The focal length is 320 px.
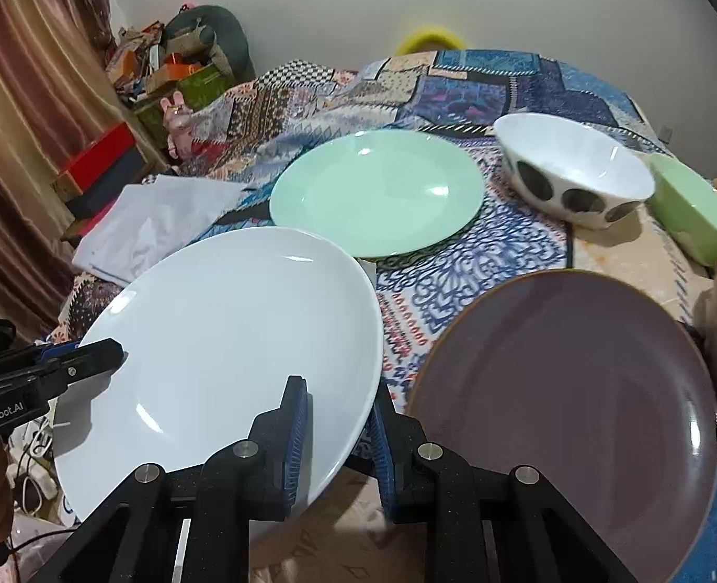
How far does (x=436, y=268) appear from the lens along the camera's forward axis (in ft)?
0.66

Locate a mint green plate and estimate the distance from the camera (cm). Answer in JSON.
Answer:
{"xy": [378, 191], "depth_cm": 27.4}

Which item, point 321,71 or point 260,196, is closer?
point 260,196

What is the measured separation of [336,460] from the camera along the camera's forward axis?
3.67 inches

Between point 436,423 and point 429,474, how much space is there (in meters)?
0.06

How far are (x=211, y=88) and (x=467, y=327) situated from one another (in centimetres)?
158.6

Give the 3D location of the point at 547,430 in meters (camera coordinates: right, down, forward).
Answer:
(0.089, 0.062, 0.121)

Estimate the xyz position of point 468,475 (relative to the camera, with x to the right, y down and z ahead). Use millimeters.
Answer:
(27, 43, 65)

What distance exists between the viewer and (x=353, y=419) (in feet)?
0.33

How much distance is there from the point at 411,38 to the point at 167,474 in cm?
157.7

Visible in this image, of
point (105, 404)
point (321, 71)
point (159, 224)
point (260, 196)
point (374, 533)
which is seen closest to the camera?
point (374, 533)

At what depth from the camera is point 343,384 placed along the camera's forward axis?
117 mm

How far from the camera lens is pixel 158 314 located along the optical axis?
175 millimetres

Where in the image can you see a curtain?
(2, 137)

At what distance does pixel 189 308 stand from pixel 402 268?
0.14 metres

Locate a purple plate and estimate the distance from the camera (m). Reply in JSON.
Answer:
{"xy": [567, 398], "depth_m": 0.127}

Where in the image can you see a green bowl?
(697,215)

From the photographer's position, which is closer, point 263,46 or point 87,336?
point 87,336

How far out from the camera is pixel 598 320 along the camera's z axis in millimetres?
142

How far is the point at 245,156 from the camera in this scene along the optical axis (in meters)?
0.70

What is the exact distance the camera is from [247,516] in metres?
0.06
